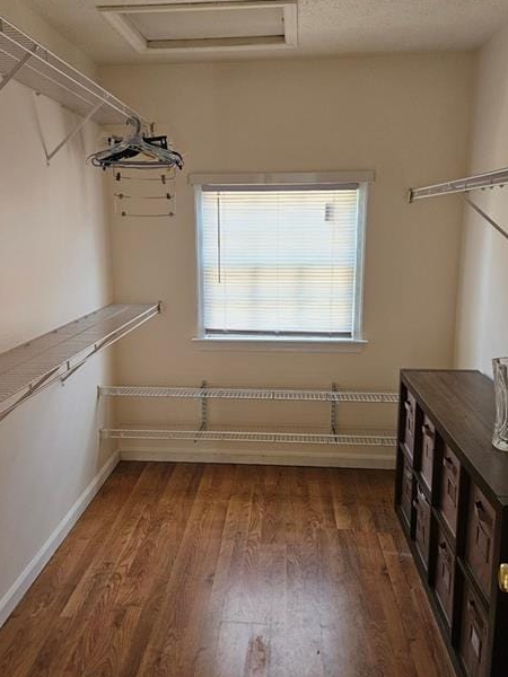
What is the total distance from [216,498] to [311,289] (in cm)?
142

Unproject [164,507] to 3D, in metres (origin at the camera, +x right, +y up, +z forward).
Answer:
(-0.52, -0.97, 3.24)

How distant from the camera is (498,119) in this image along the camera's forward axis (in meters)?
2.88

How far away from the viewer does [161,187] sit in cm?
352

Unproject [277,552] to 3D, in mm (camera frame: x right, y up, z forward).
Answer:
(112, -1055, 2806)

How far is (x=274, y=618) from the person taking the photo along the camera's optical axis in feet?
7.66

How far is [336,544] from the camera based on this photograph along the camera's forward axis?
9.45 ft

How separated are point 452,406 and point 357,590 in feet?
3.00

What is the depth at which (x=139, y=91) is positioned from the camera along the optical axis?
3408 millimetres

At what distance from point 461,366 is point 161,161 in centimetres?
206

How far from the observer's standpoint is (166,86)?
11.1 feet

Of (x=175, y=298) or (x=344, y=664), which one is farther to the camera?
(x=175, y=298)

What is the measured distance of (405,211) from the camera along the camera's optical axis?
3.46 m

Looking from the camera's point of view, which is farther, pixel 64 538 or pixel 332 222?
pixel 332 222

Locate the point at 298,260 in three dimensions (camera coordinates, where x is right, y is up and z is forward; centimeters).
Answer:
(28, 49, 359)

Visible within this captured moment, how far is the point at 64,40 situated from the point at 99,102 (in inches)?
15.7

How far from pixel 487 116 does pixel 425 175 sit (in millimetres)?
473

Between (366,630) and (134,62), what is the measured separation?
3188 mm

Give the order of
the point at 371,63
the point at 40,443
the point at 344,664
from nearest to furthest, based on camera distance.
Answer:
the point at 344,664
the point at 40,443
the point at 371,63

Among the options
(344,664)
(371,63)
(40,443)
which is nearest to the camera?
(344,664)

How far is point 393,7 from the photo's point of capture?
2.53 meters

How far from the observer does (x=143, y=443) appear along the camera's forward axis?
3.85m

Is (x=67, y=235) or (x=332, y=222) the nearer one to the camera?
(x=67, y=235)
